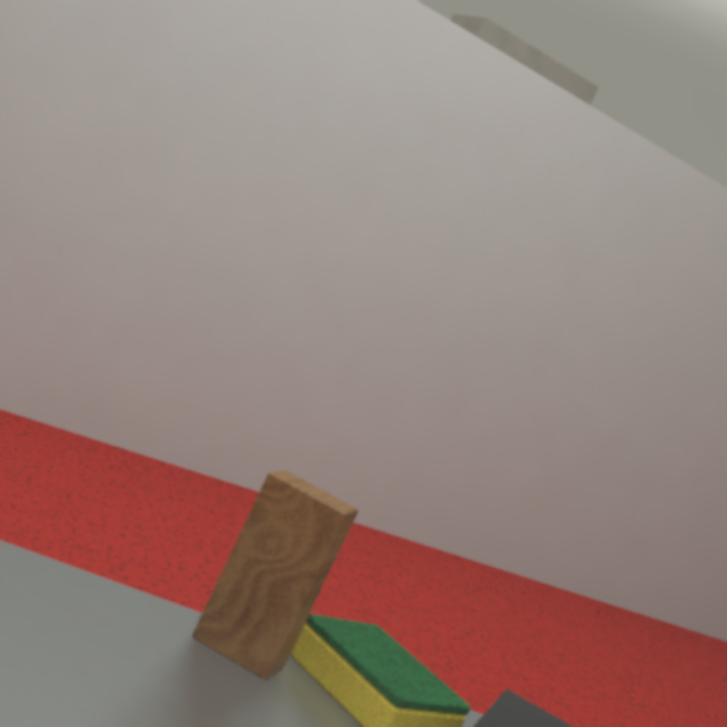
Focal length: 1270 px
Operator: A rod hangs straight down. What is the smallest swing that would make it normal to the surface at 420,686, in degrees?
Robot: 0
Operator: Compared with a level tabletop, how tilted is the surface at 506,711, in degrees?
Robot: 0
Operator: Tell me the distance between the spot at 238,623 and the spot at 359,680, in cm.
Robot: 7.6
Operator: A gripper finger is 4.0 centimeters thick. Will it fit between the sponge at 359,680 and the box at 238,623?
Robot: no
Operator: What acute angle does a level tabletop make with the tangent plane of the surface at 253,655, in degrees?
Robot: 90
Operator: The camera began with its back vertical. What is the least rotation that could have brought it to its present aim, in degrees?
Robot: 6
